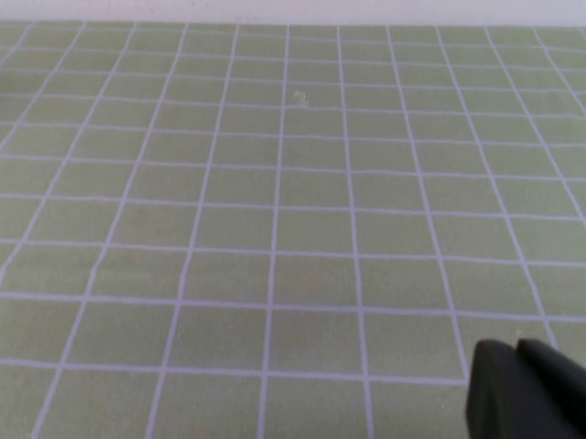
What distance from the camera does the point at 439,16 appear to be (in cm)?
55.7

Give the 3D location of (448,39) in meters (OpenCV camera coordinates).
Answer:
(0.153, -0.187, 0.545)

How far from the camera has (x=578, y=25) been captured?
22.36 inches

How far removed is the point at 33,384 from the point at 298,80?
1.059 feet

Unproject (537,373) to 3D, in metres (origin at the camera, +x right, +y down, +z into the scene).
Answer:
(0.043, 0.025, 0.099)

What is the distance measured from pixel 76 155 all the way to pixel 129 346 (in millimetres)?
172

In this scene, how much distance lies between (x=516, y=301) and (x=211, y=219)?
189mm

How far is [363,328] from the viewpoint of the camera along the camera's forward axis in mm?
299

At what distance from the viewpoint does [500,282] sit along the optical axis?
32.6 cm

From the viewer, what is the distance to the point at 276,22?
55.7cm

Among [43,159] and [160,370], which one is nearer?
[160,370]

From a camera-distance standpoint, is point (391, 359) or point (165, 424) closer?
point (165, 424)

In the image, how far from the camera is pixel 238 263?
32.8 centimetres

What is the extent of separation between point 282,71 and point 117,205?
0.209 meters

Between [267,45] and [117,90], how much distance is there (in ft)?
0.491

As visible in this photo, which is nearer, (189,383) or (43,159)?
(189,383)

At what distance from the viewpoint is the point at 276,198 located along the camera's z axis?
1.222 feet

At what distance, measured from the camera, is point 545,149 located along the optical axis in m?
0.423

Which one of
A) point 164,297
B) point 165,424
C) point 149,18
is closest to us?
point 165,424

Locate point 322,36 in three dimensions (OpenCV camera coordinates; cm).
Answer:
(3.1, -19.1, 54.4)

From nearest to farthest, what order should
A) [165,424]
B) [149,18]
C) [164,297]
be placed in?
1. [165,424]
2. [164,297]
3. [149,18]

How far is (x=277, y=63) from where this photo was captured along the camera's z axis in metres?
0.503

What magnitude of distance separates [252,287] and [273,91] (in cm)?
21.4
